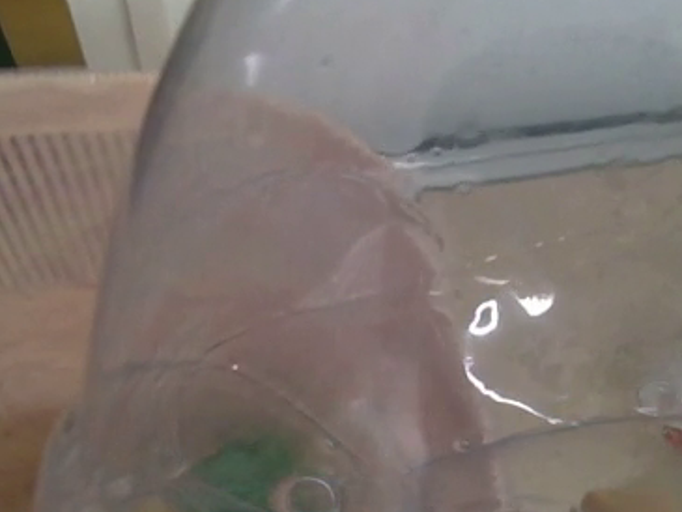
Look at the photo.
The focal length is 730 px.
Measured in 3D, the distance from point (23, 275) to point (51, 156) is seven centimetres.
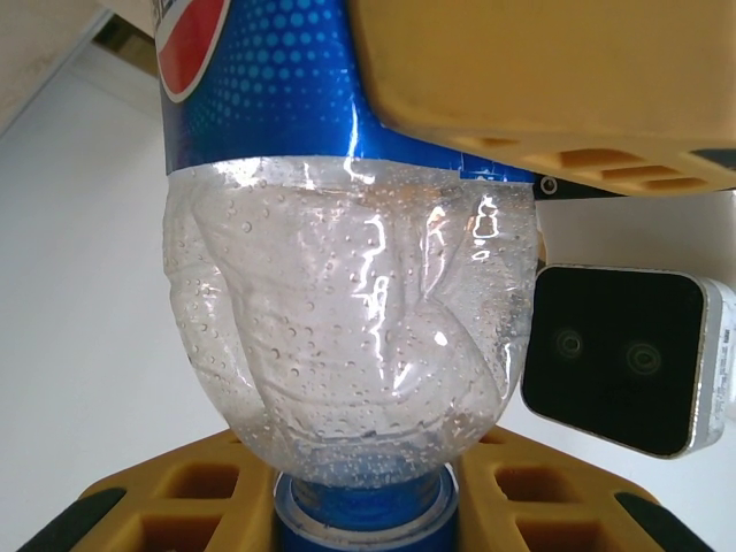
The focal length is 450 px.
Measured in 3D, the distance from point (459, 248) to point (516, 475) is four centimetres.
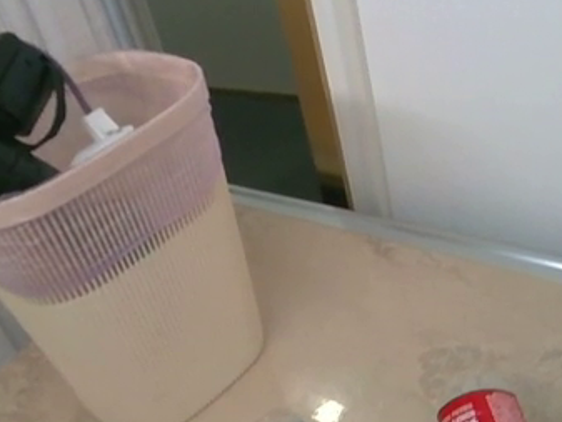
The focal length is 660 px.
Measured in 3D, the distance from point (487, 231) to point (297, 4) is thirty-six centimetres.
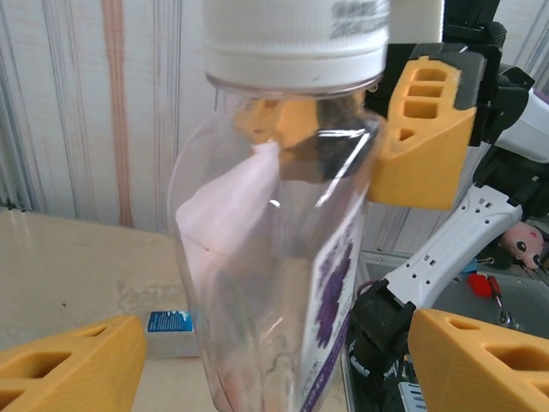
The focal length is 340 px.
Measured in 3D, the distance from point (394, 48) to point (466, 78) is five centimetres.
